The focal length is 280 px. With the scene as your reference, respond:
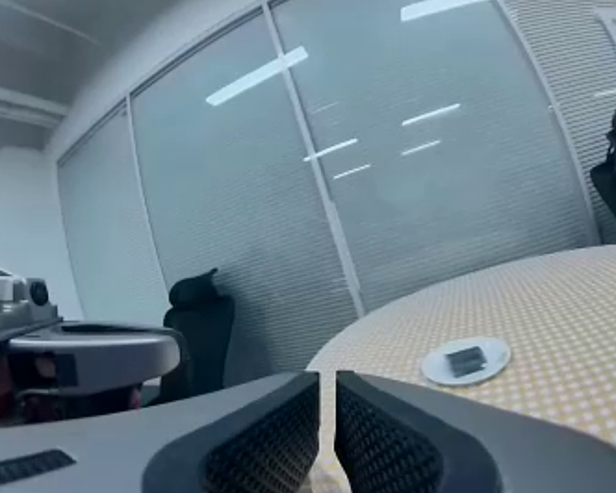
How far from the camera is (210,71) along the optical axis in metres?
1.365

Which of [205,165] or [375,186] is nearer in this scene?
[375,186]

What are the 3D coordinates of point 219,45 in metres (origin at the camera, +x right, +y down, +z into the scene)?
(-0.509, -1.120, 1.336)

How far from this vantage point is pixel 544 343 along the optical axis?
1.186 ft

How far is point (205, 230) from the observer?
4.737 ft

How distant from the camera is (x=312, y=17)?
3.820 feet

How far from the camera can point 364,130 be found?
3.750ft

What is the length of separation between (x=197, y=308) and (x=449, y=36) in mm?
1724

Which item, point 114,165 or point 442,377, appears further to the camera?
point 114,165

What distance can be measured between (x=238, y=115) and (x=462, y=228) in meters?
1.188

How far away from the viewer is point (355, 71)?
44.43 inches

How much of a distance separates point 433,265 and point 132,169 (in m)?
1.798

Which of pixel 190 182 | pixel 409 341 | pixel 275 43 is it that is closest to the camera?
pixel 409 341

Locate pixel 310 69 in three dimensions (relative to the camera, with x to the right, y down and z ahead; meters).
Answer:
(0.005, -0.840, 1.193)

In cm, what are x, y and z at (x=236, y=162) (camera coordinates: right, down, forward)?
(-36.0, -41.9, 135.0)

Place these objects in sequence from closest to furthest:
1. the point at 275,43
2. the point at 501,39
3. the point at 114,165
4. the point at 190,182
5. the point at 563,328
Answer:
the point at 563,328 < the point at 501,39 < the point at 275,43 < the point at 190,182 < the point at 114,165

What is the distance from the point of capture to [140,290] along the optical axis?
1.651 m

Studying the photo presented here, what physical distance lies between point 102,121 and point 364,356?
2244 millimetres

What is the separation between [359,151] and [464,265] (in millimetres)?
665

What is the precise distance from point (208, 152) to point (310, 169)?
580mm

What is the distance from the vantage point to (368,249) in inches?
46.65

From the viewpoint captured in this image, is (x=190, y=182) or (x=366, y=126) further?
(x=190, y=182)

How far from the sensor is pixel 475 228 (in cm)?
103.1
